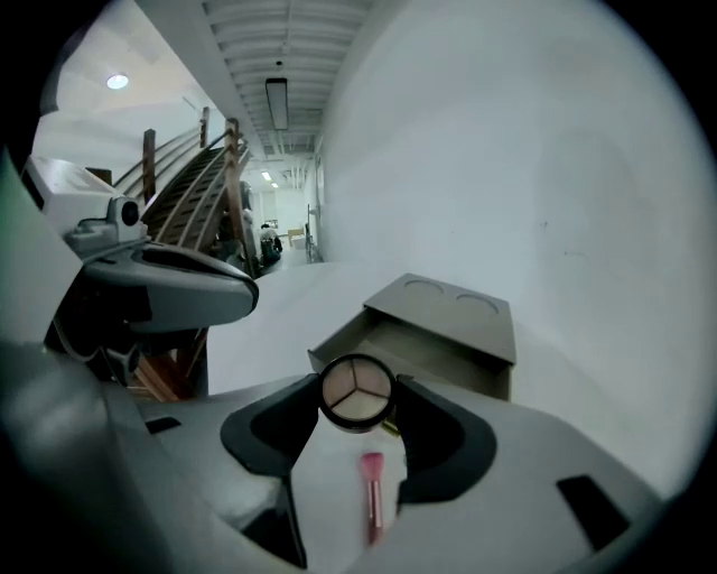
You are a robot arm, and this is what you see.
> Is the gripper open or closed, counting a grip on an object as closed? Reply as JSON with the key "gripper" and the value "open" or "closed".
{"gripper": "closed"}
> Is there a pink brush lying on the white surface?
Yes, a pink brush is lying on it.
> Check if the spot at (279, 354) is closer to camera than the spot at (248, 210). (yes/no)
Yes
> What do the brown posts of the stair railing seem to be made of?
Wood
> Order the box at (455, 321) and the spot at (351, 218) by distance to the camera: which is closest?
The box at (455, 321)
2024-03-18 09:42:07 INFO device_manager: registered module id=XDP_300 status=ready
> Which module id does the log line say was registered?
The registered module id is XDP_300.
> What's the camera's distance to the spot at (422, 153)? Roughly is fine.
~0.5 meters
